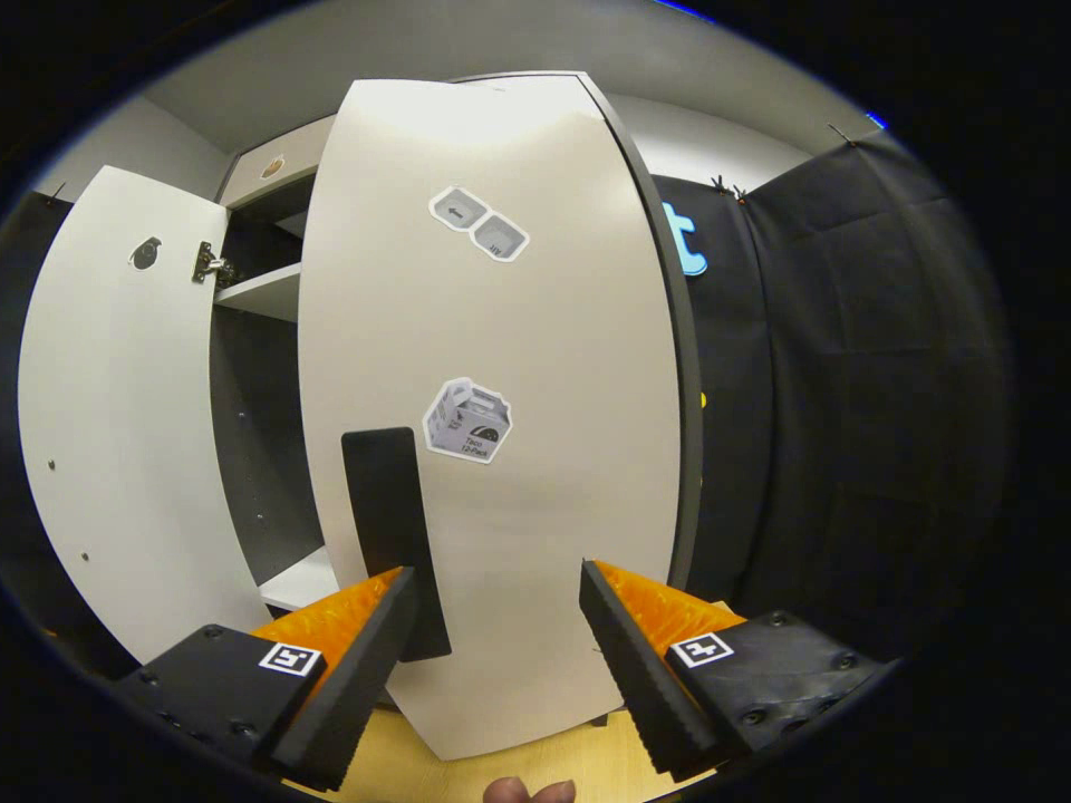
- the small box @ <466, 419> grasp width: 55 mm
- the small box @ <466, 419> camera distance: 238 mm
